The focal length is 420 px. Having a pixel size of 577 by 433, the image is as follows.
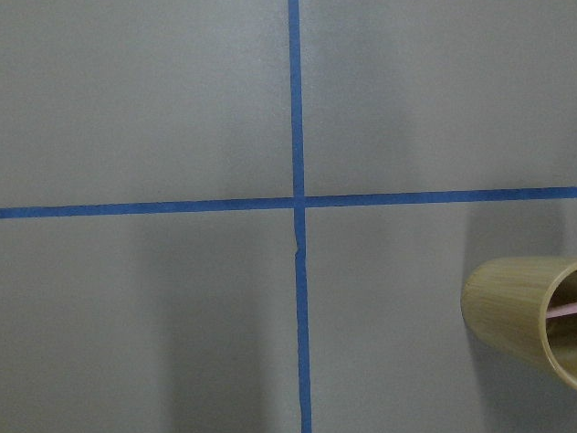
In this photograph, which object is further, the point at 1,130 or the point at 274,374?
the point at 1,130

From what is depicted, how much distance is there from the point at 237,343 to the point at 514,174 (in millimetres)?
292

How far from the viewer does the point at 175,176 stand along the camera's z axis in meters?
0.39

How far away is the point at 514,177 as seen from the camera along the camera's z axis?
380mm

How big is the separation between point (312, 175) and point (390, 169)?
0.07 m

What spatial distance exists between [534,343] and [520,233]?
0.15 m

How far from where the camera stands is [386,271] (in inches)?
14.94

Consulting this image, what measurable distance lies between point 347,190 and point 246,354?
17.4cm

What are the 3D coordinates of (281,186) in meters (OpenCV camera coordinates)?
(-0.006, -0.027, 0.389)

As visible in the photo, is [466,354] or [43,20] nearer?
[466,354]

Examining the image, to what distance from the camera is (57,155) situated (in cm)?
40.1

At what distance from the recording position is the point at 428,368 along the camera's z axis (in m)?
0.37

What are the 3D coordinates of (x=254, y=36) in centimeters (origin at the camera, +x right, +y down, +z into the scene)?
(-3.2, -17.0, 40.0)

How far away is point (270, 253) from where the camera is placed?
38.5 centimetres

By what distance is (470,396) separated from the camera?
36.9 cm

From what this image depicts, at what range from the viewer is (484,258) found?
37.6 centimetres

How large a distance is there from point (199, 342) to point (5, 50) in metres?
0.34

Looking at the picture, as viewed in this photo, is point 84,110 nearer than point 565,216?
No

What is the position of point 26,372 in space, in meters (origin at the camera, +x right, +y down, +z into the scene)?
(-0.242, 0.144, 0.389)

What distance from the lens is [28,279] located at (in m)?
0.39

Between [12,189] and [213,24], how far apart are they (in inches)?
9.73
